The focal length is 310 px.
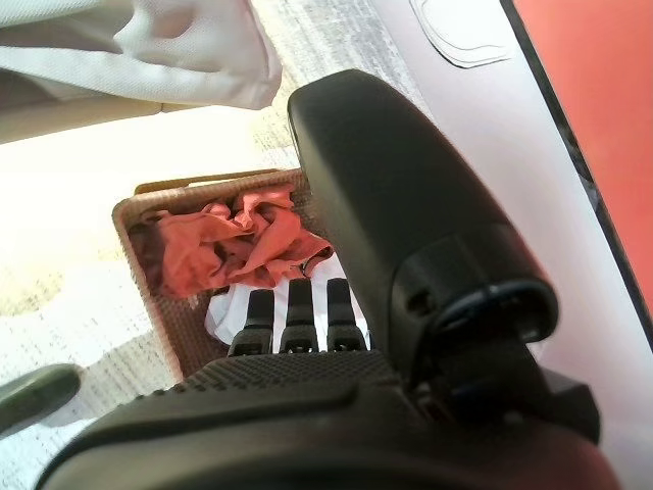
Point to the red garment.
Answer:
[230,246]

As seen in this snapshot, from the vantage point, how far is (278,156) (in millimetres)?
908

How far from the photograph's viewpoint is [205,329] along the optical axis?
0.471m

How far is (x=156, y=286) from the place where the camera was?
44.1cm

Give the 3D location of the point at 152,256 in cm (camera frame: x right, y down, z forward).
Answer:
(-23.9, 2.4, 44.3)

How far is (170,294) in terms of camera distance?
450 millimetres

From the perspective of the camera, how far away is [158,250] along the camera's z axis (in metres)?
0.447

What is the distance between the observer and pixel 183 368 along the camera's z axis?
1.446 ft

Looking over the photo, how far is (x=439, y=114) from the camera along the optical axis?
1353 millimetres

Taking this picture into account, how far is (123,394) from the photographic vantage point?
62.7 cm
